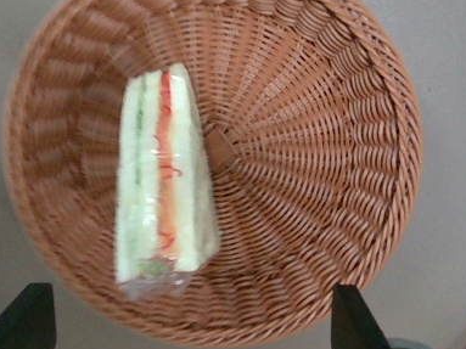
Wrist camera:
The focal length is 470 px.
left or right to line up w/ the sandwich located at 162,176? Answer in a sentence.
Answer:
To line up with the sandwich located at 162,176, the gripper must shift left.
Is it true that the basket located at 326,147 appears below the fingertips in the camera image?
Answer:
No.
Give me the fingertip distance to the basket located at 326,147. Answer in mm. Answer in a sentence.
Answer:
Measured at the fingertips, my distance to the basket located at 326,147 is 229 mm.
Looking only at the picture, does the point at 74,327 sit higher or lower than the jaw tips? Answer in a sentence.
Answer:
The point at 74,327 is lower in the picture.
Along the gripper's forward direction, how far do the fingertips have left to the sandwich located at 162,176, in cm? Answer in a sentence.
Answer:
The axial distance from the jaws to the sandwich located at 162,176 is 13.8 cm.
